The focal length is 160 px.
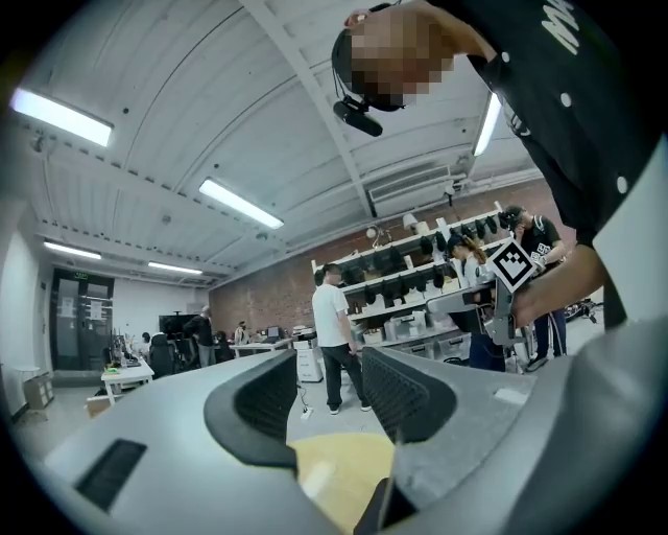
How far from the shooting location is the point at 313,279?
319.7 centimetres

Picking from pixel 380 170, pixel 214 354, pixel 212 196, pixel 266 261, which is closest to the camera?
pixel 212 196

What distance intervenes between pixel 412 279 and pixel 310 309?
6.712ft

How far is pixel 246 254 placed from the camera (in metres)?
3.49

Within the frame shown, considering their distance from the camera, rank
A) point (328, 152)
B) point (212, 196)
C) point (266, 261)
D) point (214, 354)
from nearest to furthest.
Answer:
point (212, 196)
point (328, 152)
point (214, 354)
point (266, 261)

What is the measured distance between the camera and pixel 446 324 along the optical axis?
1684mm

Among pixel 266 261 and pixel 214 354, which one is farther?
pixel 266 261

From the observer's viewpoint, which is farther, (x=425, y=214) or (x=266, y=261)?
(x=266, y=261)

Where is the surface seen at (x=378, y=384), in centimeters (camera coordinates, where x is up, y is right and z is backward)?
(-6.8, 2.7, -8.1)

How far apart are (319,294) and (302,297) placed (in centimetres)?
173.5

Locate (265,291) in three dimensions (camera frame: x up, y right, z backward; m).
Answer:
(-0.495, -1.589, -3.568)

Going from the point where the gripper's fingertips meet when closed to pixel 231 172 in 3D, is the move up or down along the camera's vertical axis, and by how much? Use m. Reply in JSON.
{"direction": "up", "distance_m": 1.204}

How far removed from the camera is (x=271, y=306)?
3.46 meters

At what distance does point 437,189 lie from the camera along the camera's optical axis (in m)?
2.12

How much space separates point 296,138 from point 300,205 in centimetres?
112.9

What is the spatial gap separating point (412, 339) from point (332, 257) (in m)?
2.02

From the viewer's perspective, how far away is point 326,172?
201.3 cm

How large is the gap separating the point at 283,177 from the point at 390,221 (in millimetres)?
1955

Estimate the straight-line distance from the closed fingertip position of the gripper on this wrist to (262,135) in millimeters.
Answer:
1949

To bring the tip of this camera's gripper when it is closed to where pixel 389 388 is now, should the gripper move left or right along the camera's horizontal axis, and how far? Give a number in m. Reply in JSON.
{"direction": "right", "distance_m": 0.023}

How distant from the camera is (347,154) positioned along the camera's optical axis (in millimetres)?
1611

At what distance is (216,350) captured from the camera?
2420mm

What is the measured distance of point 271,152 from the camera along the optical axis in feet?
4.79

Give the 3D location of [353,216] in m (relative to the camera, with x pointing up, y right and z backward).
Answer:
(1.034, 0.401, -2.947)

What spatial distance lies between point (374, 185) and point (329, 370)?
2534mm

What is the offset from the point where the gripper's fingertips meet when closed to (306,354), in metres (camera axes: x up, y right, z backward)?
(-1.378, -0.451, -2.357)

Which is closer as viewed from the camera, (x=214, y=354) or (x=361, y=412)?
(x=361, y=412)
